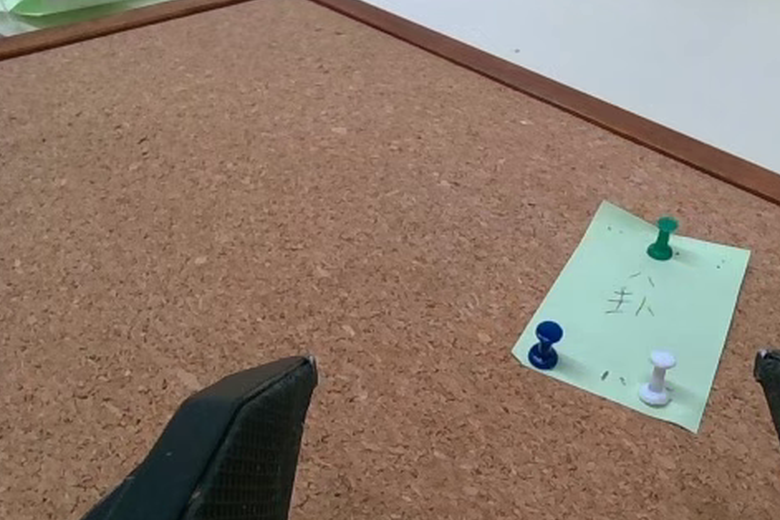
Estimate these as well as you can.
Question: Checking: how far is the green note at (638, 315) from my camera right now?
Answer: 188 mm

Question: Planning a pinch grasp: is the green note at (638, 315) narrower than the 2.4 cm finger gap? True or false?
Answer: false

